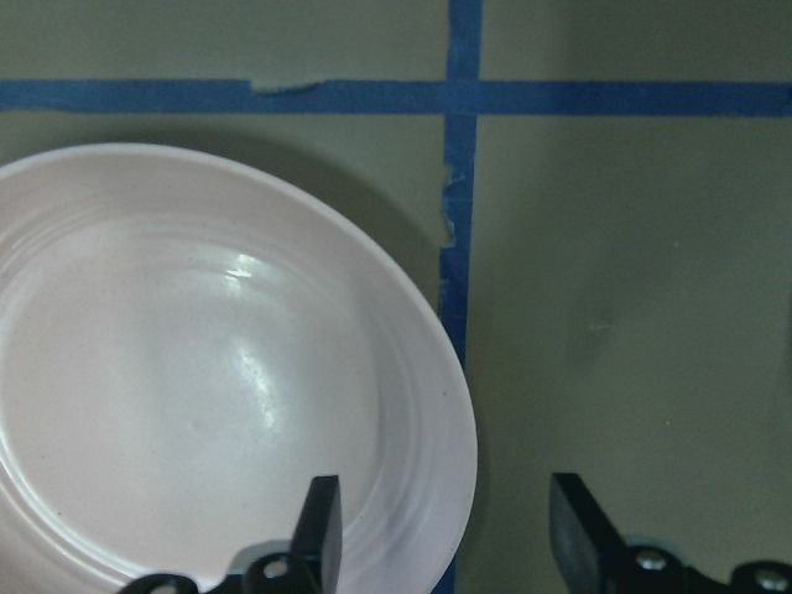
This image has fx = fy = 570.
Query: Are you pointing at the white plate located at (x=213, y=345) closely enough that the miss is under 0.05 m?
A: No
B: Yes
Result: A
Query: From where this photo was taken, how far away is the white plate?
A: 0.199 m
B: 0.314 m
C: 0.496 m
D: 0.783 m
Result: A
